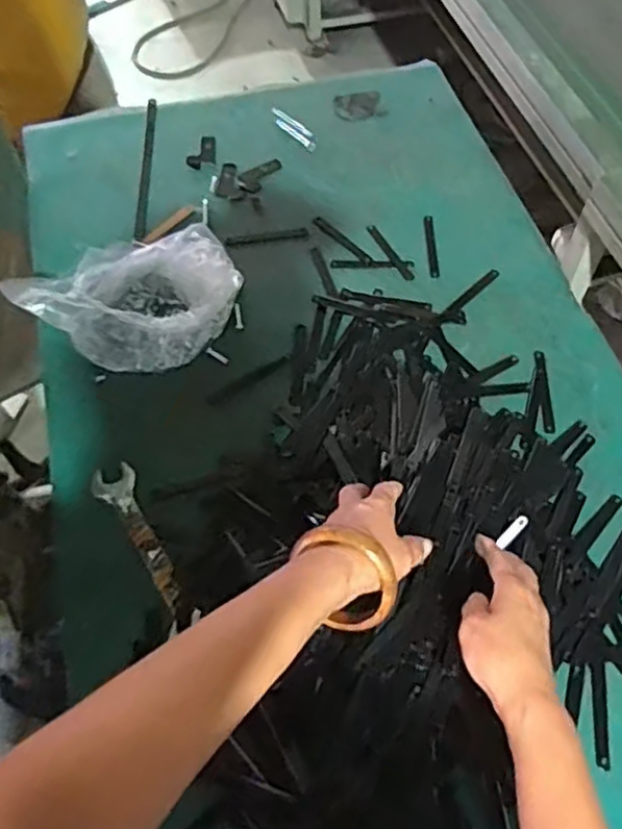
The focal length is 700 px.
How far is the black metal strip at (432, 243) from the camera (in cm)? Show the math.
Endpoints: (427, 215), (435, 278)
True size ~ 8.0 cm
Size in the image = sqrt((435 - 427)**2 + (278 - 215)**2) = 64 px
Distance from the camera = focal length * true size / size in the image = 700 * 8.0 / 64 = 87.5 cm
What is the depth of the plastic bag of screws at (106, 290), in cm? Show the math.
Endpoints: (10, 302), (225, 249)
True size ~ 24.5 cm
Size in the image = sqrt((225 - 10)**2 + (302 - 249)**2) = 221 px
Distance from the camera = focal length * true size / size in the image = 700 * 24.5 / 221 = 77.6 cm
